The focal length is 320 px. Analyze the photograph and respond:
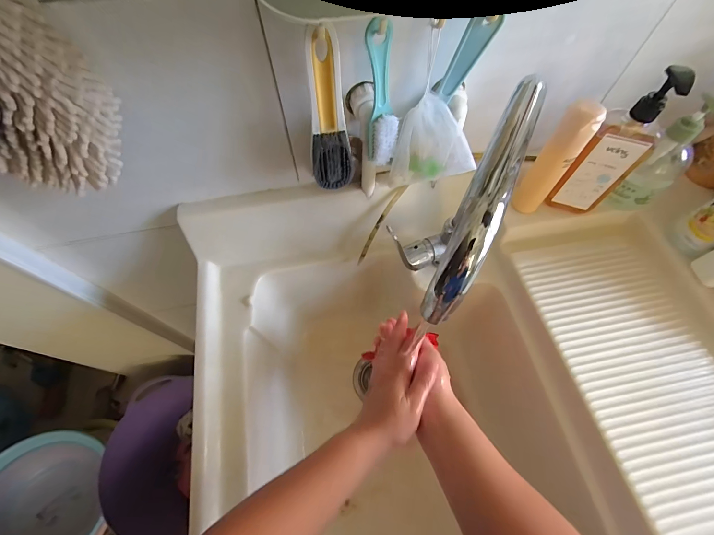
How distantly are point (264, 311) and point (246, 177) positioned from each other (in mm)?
210

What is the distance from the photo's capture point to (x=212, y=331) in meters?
0.471

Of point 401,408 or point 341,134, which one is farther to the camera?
point 341,134

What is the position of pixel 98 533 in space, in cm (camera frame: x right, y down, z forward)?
(-68.4, 70.5, 85.1)

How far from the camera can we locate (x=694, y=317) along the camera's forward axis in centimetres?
45.4

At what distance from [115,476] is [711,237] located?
129.7cm

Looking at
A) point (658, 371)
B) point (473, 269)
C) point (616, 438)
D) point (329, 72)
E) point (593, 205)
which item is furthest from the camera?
point (593, 205)

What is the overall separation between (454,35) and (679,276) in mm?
471

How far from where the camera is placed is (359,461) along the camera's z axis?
0.302 m

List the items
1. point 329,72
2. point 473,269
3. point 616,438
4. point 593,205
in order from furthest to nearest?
point 593,205, point 616,438, point 329,72, point 473,269

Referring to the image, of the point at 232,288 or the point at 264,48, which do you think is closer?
the point at 264,48

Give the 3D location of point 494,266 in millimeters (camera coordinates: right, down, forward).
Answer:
(222, -1, 516)

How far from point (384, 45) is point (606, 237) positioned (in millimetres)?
452

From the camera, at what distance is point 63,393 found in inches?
44.27

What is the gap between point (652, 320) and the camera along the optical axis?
447 millimetres

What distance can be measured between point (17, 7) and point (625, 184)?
68.7 centimetres

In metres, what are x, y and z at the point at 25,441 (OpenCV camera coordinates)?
(-0.898, 0.472, 0.871)

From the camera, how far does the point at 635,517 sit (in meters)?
0.348

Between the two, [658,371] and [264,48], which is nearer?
[264,48]

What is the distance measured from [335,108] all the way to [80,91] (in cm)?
23.2

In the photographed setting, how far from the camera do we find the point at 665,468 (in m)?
0.352

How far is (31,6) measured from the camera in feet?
0.809

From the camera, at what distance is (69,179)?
0.341 m
